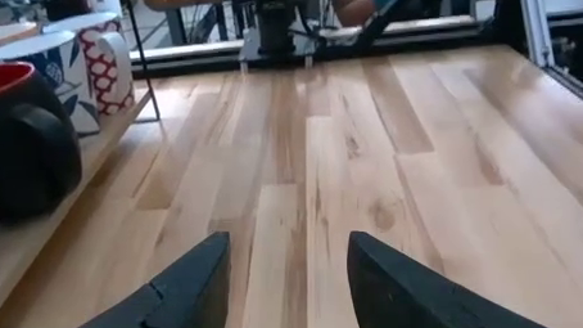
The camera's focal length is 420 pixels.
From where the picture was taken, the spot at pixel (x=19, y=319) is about 293 mm away.
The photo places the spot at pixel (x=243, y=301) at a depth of 295 mm.
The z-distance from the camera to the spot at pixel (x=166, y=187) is 430 mm.
